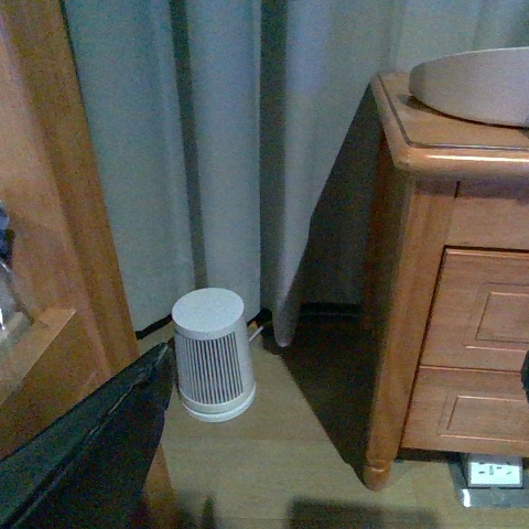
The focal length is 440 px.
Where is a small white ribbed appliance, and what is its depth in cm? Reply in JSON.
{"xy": [212, 353], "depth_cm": 68.3}
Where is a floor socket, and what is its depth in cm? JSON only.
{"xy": [495, 473], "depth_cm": 62.5}
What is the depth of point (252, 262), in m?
0.807
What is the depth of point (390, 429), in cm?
55.7
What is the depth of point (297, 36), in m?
0.586
